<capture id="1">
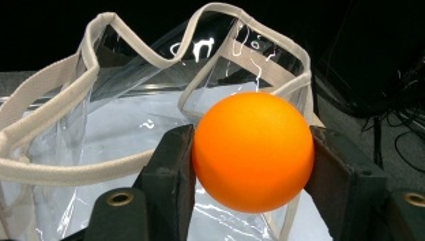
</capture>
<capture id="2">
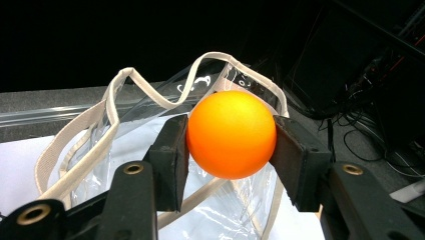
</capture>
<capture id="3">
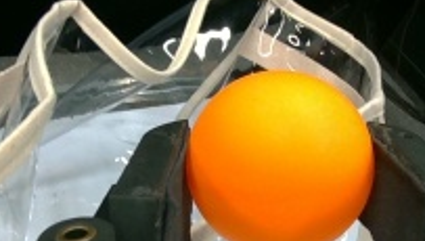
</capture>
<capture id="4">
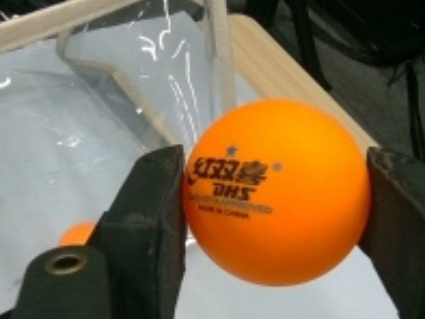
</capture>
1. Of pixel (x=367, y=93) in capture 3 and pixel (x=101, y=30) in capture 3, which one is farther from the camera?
Comparing pixel (x=367, y=93) in capture 3 and pixel (x=101, y=30) in capture 3, the more distant object is pixel (x=367, y=93) in capture 3.
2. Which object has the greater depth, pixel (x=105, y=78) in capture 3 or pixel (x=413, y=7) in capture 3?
Between pixel (x=105, y=78) in capture 3 and pixel (x=413, y=7) in capture 3, the greater distance from the camera belongs to pixel (x=413, y=7) in capture 3.
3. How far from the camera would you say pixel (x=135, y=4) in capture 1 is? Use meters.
Pixel (x=135, y=4) in capture 1 is at a depth of 1.19m.
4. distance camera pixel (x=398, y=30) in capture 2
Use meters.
The z-distance from the camera to pixel (x=398, y=30) in capture 2 is 1.39m.
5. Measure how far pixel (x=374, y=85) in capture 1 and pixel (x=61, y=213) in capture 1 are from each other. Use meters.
The Euclidean distance from pixel (x=374, y=85) in capture 1 to pixel (x=61, y=213) in capture 1 measures 1.53m.
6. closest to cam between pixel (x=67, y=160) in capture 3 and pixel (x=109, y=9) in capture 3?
Between pixel (x=67, y=160) in capture 3 and pixel (x=109, y=9) in capture 3, the one that comes first in depth is pixel (x=67, y=160) in capture 3.
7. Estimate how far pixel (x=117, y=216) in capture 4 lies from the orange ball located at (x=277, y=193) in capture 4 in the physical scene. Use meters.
The orange ball located at (x=277, y=193) in capture 4 and pixel (x=117, y=216) in capture 4 are 0.03m apart.
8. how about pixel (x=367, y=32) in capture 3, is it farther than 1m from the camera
Yes.
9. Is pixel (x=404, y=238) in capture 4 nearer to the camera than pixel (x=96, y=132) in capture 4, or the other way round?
Between pixel (x=96, y=132) in capture 4 and pixel (x=404, y=238) in capture 4, the one closer to the camera is pixel (x=404, y=238) in capture 4.
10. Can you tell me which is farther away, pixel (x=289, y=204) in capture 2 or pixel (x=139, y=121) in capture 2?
Of pixel (x=289, y=204) in capture 2 and pixel (x=139, y=121) in capture 2, the more remote from the camera is pixel (x=289, y=204) in capture 2.
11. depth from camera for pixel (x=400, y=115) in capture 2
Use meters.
Along the camera's viewing axis, pixel (x=400, y=115) in capture 2 is 1.32m out.
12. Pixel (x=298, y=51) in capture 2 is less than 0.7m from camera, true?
No.
